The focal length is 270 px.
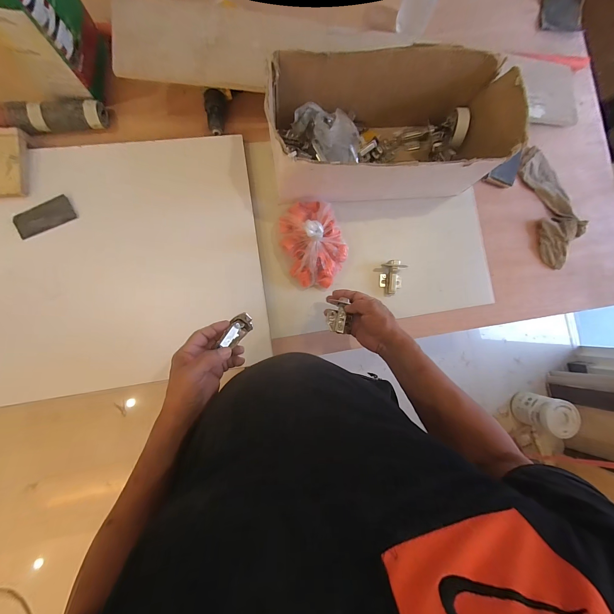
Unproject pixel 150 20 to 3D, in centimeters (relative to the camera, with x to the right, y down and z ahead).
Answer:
(-28.9, -53.1, 49.8)

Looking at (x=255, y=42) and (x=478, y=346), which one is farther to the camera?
(x=478, y=346)

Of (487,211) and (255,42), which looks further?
(487,211)

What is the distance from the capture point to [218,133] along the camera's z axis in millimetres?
599

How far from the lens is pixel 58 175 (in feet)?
1.757

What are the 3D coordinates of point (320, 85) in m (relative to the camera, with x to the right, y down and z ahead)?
(0.026, -0.443, 0.537)

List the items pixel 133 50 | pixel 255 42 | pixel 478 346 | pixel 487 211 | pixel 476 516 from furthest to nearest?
pixel 478 346 → pixel 487 211 → pixel 255 42 → pixel 133 50 → pixel 476 516

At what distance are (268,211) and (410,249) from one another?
0.355 meters

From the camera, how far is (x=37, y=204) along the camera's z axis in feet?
1.769

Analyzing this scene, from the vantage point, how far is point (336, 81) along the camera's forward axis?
53.6 centimetres

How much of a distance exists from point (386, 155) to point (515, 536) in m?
0.689

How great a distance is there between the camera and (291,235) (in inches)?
22.89

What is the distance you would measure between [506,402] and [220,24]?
74.52 inches

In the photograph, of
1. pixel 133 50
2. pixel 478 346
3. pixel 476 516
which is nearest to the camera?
pixel 476 516

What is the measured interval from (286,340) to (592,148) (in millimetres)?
981

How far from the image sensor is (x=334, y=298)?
540 millimetres

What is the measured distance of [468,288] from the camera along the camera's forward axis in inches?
26.11

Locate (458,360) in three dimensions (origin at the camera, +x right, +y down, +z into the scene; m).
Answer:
(0.806, 0.284, 1.433)

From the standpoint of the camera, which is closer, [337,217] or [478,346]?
[337,217]

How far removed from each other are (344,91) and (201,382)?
62.4 centimetres

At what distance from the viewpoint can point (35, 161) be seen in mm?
533

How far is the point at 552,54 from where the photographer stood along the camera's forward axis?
0.752m

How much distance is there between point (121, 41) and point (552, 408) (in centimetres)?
194.3
